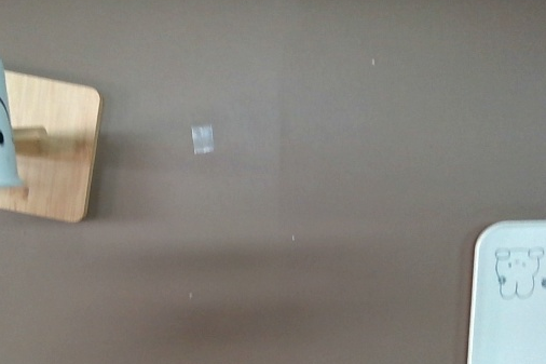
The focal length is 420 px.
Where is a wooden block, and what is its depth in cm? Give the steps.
Pixel: (55, 157)
Edges: (19, 212), (45, 77)
Size in the image = √((45 − 19)² + (212 − 77)²) = 137 px
Actual size ≈ 16.3 cm
Depth = focal length × actual size / size in the image = 420 × 16.3 / 137 = 50.0 cm
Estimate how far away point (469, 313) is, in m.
0.523
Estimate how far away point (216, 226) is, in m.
0.516
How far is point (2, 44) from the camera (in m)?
0.490
